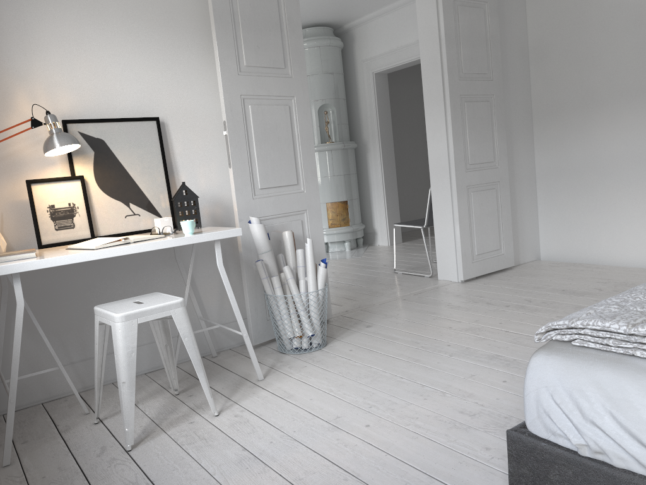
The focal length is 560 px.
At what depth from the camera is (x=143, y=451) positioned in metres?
2.17

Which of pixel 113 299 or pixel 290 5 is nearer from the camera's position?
pixel 113 299

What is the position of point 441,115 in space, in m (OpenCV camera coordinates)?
(0.94, -0.99, 4.44)

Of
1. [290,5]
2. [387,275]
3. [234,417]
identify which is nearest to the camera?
[234,417]

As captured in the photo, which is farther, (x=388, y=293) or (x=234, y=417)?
(x=388, y=293)

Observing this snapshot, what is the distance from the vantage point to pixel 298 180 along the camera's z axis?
140 inches

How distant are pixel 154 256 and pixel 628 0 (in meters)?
3.94

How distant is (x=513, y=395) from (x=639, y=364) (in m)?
1.22

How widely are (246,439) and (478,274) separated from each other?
2.93m

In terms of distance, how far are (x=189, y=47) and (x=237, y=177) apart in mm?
786

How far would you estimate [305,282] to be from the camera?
3266 millimetres

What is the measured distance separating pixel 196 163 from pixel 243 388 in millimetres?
1318

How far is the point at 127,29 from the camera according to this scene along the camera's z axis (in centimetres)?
299

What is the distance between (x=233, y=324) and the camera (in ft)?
11.2

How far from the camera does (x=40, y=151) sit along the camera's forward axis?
109 inches

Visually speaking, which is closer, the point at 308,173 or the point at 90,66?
the point at 90,66

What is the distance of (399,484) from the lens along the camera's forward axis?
5.80ft

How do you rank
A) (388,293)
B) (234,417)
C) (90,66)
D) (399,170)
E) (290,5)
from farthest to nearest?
1. (399,170)
2. (388,293)
3. (290,5)
4. (90,66)
5. (234,417)

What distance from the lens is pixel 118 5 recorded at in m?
2.96

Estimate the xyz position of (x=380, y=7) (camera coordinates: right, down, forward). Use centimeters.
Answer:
(66, -266, 640)

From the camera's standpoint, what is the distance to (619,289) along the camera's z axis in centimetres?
382

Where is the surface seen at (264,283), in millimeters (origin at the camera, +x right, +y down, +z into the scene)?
(-330, 241, 3167)

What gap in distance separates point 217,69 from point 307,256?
1178 mm
